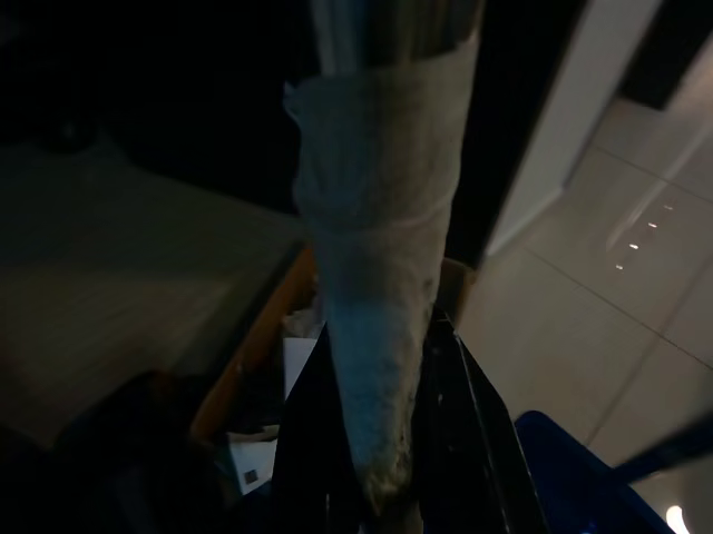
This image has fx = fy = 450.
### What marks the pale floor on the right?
Thin dark tile lines

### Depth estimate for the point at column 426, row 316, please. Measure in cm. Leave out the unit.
6.1

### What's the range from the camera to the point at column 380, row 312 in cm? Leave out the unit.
5.7

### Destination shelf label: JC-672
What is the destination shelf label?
The destination shelf label is JC-672.

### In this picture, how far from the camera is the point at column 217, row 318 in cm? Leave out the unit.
79.7

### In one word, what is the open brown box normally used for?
Storage

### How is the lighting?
Dim, with deep shadows

